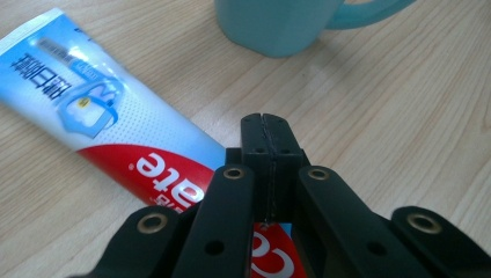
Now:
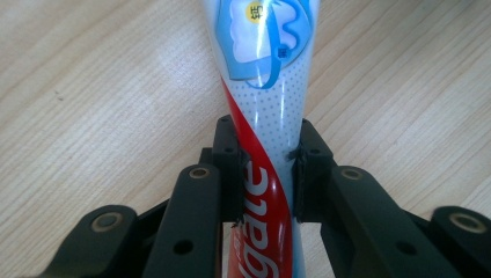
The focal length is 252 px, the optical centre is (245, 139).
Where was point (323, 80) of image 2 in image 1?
hidden
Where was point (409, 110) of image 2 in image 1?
hidden
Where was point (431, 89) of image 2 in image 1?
[328, 151]
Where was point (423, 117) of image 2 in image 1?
hidden
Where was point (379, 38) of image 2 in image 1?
[261, 102]
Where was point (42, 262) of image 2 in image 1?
out of view
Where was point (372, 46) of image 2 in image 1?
[254, 109]
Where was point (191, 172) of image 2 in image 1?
on the gripper
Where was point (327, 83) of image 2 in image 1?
hidden
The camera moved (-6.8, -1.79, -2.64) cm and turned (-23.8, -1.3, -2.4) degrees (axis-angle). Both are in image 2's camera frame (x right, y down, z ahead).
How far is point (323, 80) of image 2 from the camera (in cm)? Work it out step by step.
In image 1: hidden, so can't triangulate
Depth by eye ≈ 15.3 cm
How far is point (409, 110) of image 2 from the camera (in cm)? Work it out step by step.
In image 1: hidden, so can't triangulate
Depth by eye ≈ 16.1 cm
